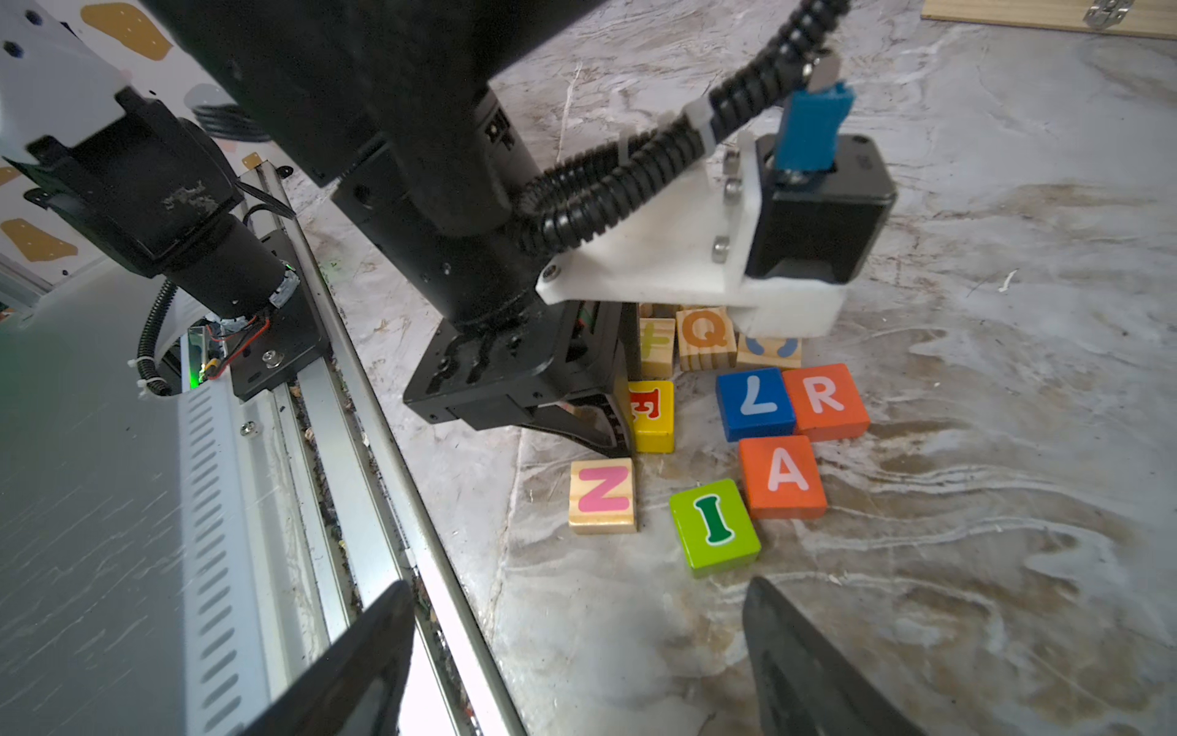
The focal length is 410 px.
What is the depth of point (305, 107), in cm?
9.3
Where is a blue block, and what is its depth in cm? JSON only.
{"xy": [754, 397], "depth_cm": 19.7}
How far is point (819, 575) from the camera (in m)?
0.17
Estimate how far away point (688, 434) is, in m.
0.21
